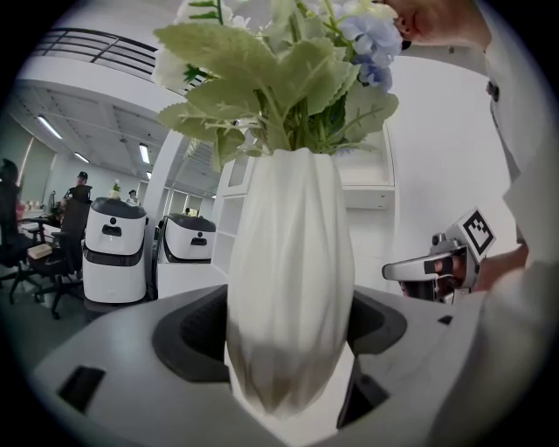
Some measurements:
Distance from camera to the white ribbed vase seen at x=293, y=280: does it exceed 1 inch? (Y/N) Y
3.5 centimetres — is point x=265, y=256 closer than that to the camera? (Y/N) N
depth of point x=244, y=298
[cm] 6.9 centimetres
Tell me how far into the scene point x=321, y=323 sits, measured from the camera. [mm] 64 millimetres
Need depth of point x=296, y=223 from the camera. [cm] 6.9 centimetres
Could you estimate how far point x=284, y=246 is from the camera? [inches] 2.7 inches
